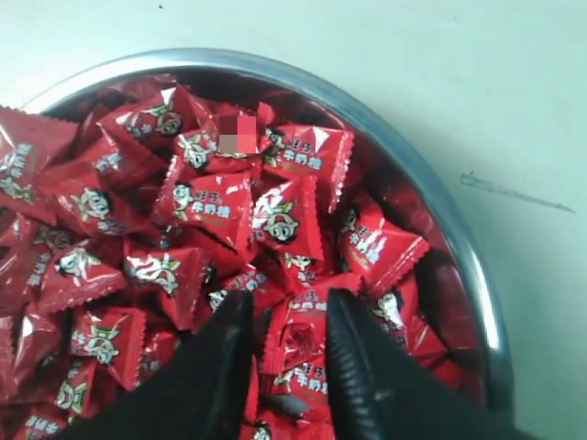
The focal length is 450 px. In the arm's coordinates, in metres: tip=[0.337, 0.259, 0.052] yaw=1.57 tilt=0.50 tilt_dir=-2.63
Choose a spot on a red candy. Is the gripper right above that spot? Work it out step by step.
Red candy: at (380, 251)
Where the gripper would land: (317, 300)
Gap right in the picture ≈ 0.021 m
Gap up in the picture ≈ 0.017 m
Picture right, in the arm's axes = (cos(yaw), sin(yaw)) = (cos(1.57), sin(1.57)) = (0.001, 1.000)
Picture up, in the arm's axes = (-sin(yaw), cos(yaw)) = (-1.000, 0.001)
Move = gap right × picture right + gap up × picture up = 0.021 × (0.001, 1.000) + 0.017 × (-1.000, 0.001) = (-0.017, 0.021) m
Target = tip + move = (0.337, 0.259) + (-0.017, 0.021) = (0.320, 0.280) m
Length of the move = √((-0.017)² + 0.021²) = 0.027 m
Lined up (within 0.02 m)? 0.027 ≥ 0.02, so no
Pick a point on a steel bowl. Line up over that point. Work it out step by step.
Steel bowl: at (459, 304)
Where the gripper would land: (317, 300)
Gap right in the picture ≈ 0.047 m
Gap up in the picture ≈ 0.001 m
Picture right, in the arm's axes = (cos(yaw), sin(yaw)) = (cos(1.57), sin(1.57)) = (0.001, 1.000)
Picture up, in the arm's axes = (-sin(yaw), cos(yaw)) = (-1.000, 0.001)
Move = gap right × picture right + gap up × picture up = 0.047 × (0.001, 1.000) + 0.001 × (-1.000, 0.001) = (-0.001, 0.047) m
Target = tip + move = (0.337, 0.259) + (-0.001, 0.047) = (0.336, 0.306) m
Length of the move = √((-0.001)² + 0.047²) = 0.047 m
Already lined up (within 0.02 m)? 0.047 ≥ 0.02, so no
